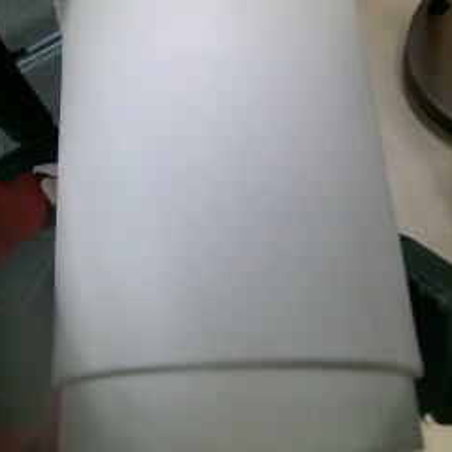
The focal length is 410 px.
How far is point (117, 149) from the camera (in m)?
0.06
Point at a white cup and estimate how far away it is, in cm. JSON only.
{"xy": [223, 217], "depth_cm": 5.8}
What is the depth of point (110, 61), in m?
0.07
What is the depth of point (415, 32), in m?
0.19
